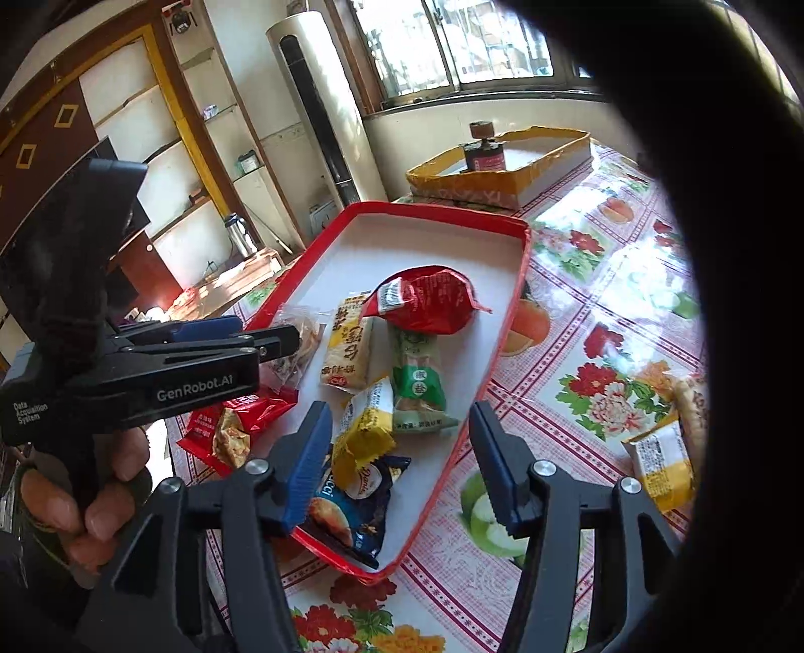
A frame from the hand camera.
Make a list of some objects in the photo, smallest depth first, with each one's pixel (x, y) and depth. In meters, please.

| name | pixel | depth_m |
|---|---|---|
| dark blue snack packet | [354, 518] | 0.148 |
| yellow snack packet | [366, 425] | 0.160 |
| green snack packet | [420, 399] | 0.180 |
| red snack packet | [440, 300] | 0.190 |
| red snack packet | [255, 412] | 0.198 |
| beige snack packet | [345, 366] | 0.215 |
| red rimmed white tray | [369, 242] | 0.314 |
| dark bottle | [486, 153] | 0.352 |
| white air conditioner | [314, 90] | 1.353 |
| silver thermos | [236, 227] | 1.636 |

